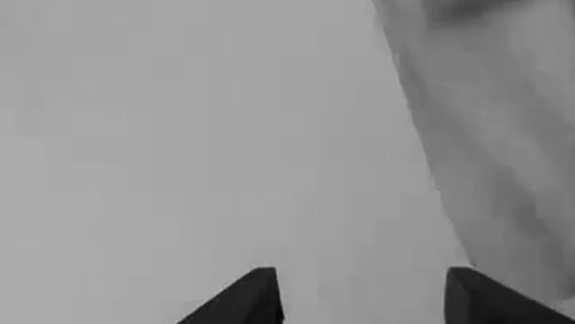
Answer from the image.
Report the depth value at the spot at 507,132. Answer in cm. About 15.6 cm
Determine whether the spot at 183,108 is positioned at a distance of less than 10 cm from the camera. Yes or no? No
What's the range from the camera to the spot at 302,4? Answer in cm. About 18.6 cm
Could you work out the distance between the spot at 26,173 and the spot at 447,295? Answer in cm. About 17.7 cm
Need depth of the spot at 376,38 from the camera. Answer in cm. About 17.5 cm
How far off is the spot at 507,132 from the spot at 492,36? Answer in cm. About 2.9 cm
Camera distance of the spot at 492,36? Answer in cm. About 16.1 cm
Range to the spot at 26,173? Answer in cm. About 22.0 cm
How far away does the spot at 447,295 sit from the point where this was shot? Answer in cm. About 10.3 cm
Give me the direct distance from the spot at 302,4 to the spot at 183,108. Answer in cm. About 5.4 cm
